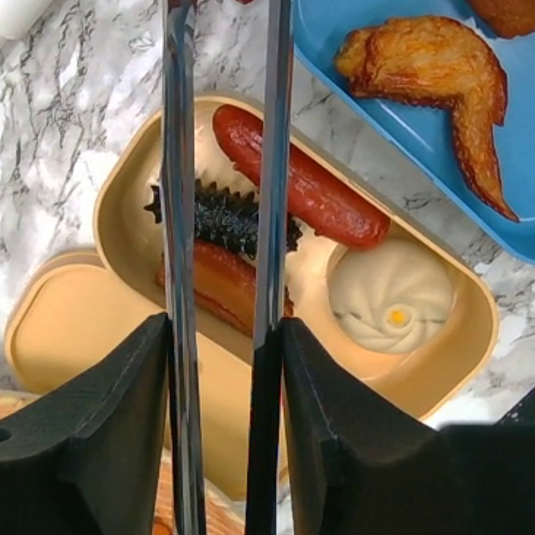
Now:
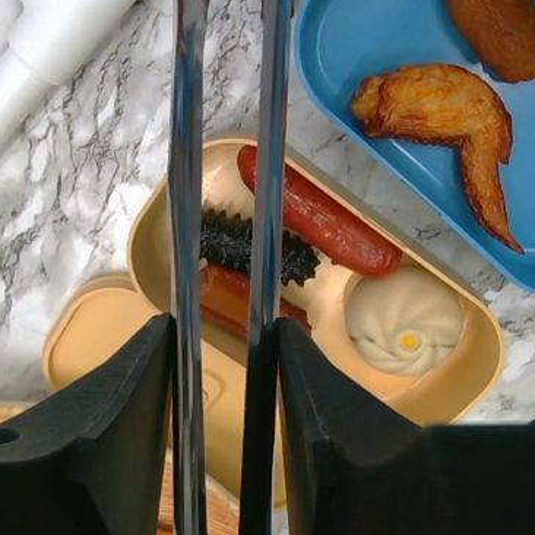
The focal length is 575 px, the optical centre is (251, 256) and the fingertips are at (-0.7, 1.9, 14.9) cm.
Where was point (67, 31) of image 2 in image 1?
out of view
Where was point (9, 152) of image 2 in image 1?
out of view
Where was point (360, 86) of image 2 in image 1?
[345, 41]
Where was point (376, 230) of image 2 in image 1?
[363, 196]
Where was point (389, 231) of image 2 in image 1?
[377, 198]
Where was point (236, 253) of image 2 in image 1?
[212, 224]
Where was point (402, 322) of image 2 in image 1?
[390, 296]
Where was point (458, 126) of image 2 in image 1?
[450, 84]
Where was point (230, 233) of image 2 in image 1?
[205, 202]
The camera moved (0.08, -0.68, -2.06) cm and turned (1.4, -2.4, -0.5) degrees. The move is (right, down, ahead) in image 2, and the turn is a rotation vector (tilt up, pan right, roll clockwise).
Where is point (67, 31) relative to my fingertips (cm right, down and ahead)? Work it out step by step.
Same point in image 1: out of view, so can't triangulate
Depth ~ 25.7 cm
Right of the camera ~ -8.3 cm
Down from the camera ~ -10.2 cm
Offset = (right, down, depth) - fingertips = (-8.3, -10.2, 25.7) - (-0.7, 1.9, 14.9) = (-7.6, -12.1, 10.8) cm
Between the fingers? no
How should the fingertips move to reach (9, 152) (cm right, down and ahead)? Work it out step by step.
Same point in image 1: out of view, so can't triangulate
Depth ~ 31.1 cm
Right of the camera = (x - centre x) * depth / focal length = (9 - 251) * 31.1 / 575 = -13.1 cm
Down from the camera = (y - centre y) * depth / focal length = (152 - 256) * 31.1 / 575 = -5.6 cm
Offset = (right, down, depth) - fingertips = (-13.1, -5.6, 31.1) - (-0.7, 1.9, 14.9) = (-12.4, -7.5, 16.2) cm
Between the fingers? no
